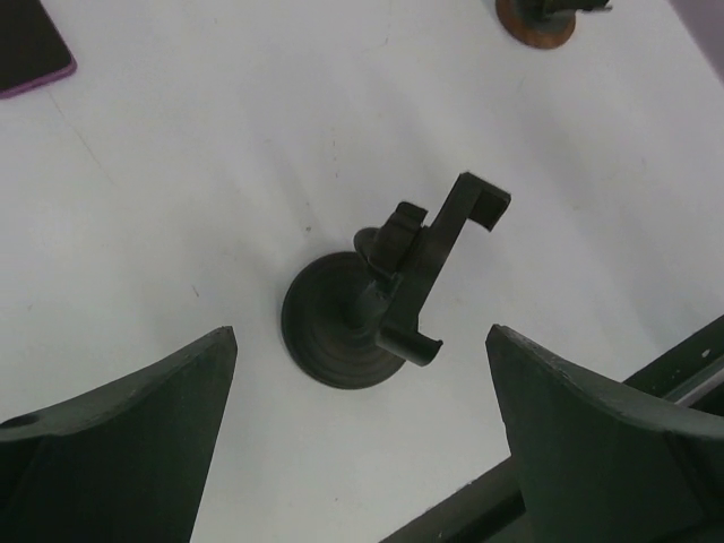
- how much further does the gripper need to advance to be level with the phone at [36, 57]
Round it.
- 29 centimeters
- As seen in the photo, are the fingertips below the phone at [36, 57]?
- Yes
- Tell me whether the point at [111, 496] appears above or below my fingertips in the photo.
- Below
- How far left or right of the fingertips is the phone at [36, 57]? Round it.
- Left: 27 centimeters
